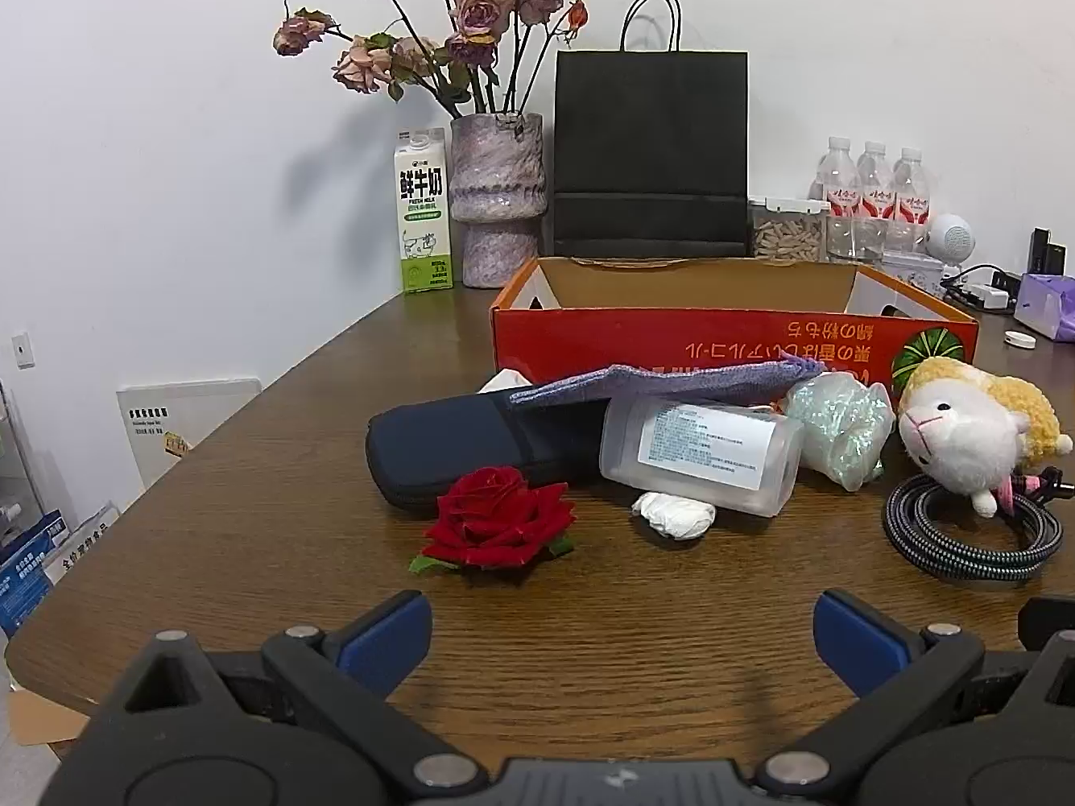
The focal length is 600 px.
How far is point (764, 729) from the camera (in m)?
0.175
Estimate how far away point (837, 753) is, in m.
0.063
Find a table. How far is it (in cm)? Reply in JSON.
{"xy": [249, 470], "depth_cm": 33.0}
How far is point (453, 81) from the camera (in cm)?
69.3
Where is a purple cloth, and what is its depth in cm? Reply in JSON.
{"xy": [667, 383], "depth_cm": 26.1}
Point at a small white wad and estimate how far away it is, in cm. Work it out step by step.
Pixel: (675, 515)
Edge pixels: (632, 508), (710, 525)
Size in the image = √((710 − 632)² + (525 − 508)²) = 80 px
Real size ≈ 3.6 cm
Distance from the camera = focal length × real size / size in the image = 600 × 3.6 / 80 = 27.0 cm
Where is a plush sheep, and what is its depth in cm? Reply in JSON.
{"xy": [969, 422], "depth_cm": 25.0}
